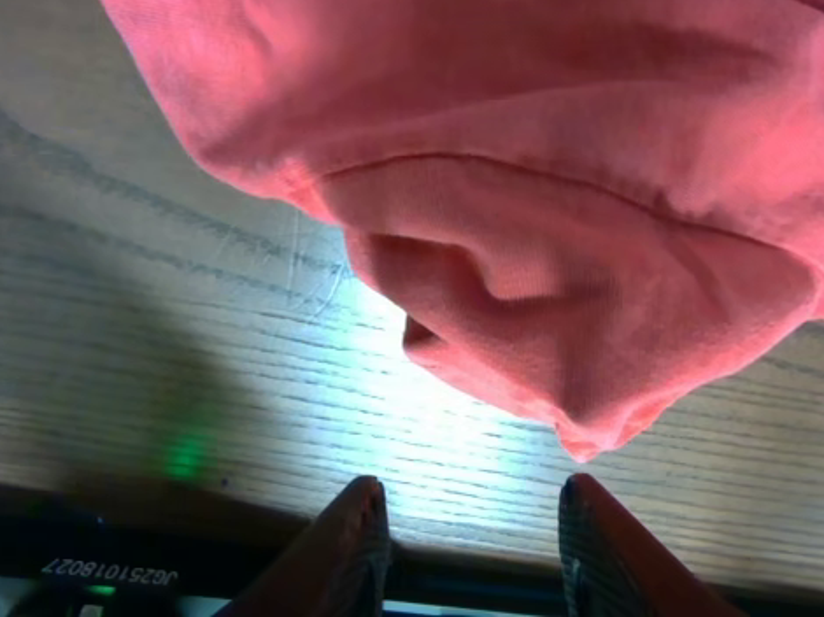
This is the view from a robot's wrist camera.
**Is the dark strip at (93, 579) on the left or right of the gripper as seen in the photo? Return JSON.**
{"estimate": "left"}

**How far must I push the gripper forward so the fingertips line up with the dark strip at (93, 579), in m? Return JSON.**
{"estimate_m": 0.065}

